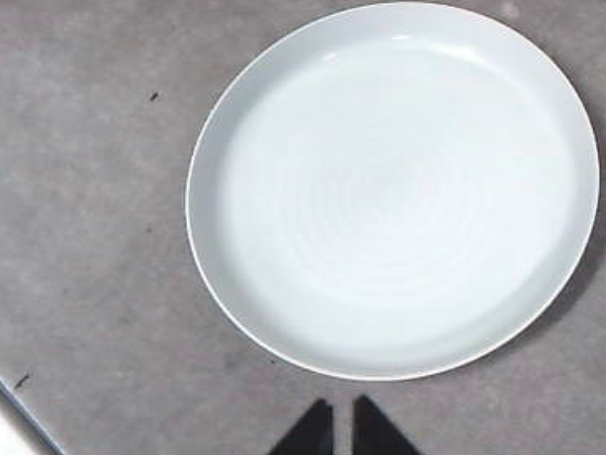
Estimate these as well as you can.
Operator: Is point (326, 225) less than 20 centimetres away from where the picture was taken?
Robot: No.
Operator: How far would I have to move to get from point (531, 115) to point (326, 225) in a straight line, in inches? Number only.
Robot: 4.2
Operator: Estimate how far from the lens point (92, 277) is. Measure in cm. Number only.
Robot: 36.8
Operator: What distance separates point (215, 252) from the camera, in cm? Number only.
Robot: 34.3
